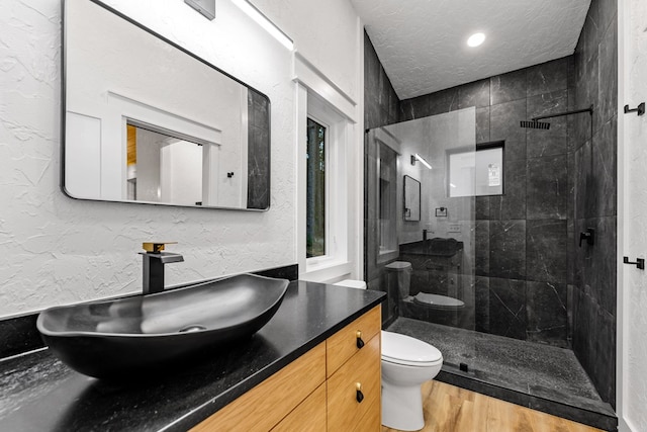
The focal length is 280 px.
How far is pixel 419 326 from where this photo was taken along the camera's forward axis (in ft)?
8.98

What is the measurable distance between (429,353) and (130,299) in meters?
1.50

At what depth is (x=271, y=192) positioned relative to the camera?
1442mm

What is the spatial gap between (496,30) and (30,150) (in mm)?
3098

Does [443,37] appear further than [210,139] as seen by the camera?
Yes

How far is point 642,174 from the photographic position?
4.35 ft

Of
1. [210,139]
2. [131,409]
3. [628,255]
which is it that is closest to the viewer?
[131,409]

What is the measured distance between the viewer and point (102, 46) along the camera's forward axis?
0.83 metres

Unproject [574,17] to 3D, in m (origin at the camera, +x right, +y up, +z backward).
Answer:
(1.99, 1.57, -2.20)

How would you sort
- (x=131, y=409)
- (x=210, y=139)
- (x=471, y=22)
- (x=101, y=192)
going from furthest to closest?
1. (x=471, y=22)
2. (x=210, y=139)
3. (x=101, y=192)
4. (x=131, y=409)

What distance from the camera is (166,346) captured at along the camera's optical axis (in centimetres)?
49

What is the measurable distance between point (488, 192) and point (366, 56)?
6.04 ft

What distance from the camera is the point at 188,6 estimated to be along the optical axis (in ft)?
3.46

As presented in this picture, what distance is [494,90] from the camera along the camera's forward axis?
2902 mm

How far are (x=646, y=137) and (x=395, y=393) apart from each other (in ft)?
5.95

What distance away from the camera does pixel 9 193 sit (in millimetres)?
660

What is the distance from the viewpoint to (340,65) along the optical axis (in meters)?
2.08

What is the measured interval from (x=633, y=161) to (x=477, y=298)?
1.87m

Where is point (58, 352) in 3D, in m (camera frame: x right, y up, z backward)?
(-0.41, -0.21, -0.43)

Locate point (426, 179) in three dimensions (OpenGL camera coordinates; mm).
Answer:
(920, 326, -2480)

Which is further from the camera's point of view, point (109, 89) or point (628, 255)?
point (628, 255)

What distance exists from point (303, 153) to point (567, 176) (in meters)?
2.55

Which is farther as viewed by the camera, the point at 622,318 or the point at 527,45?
the point at 527,45
